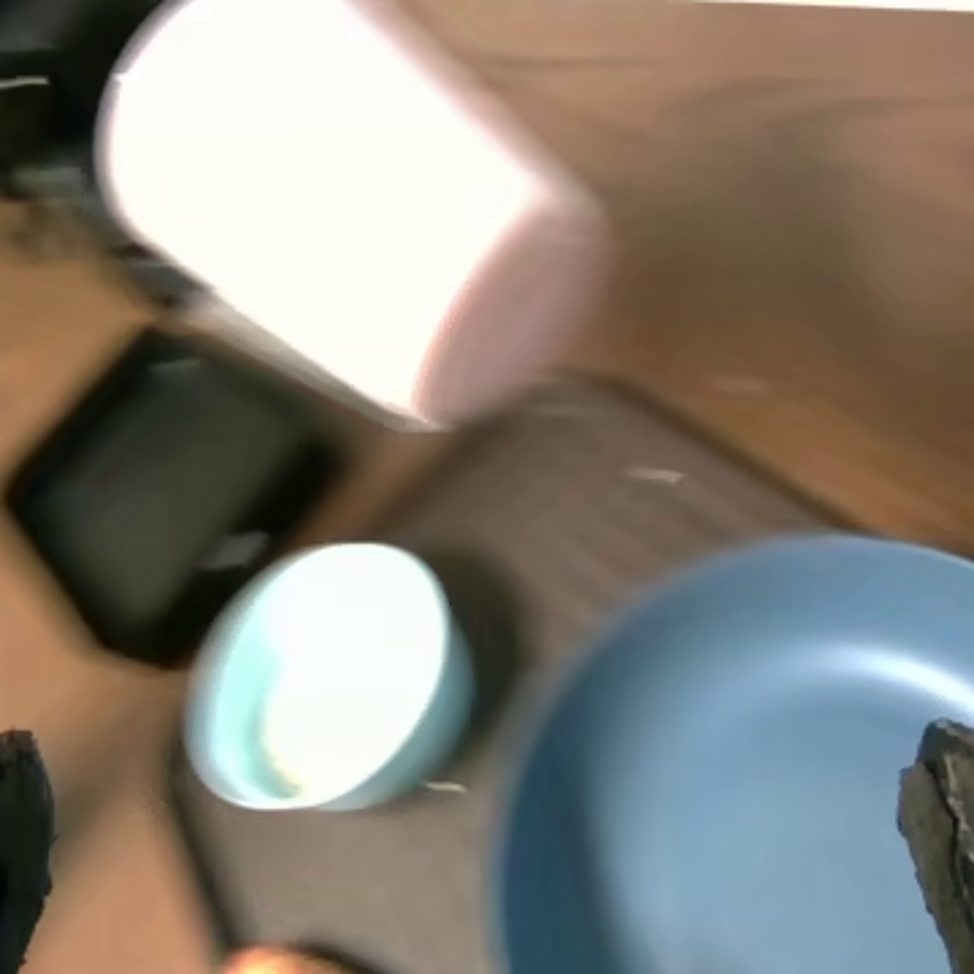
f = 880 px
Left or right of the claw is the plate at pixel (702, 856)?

right

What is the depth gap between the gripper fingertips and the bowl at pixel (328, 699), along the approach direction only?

25.7 cm

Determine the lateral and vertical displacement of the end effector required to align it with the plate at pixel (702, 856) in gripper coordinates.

right: 8.1 cm, then down: 17.0 cm

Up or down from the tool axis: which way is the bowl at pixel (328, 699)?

down

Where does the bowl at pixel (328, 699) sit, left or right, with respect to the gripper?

left

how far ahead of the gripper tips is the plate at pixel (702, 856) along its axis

14.9 cm

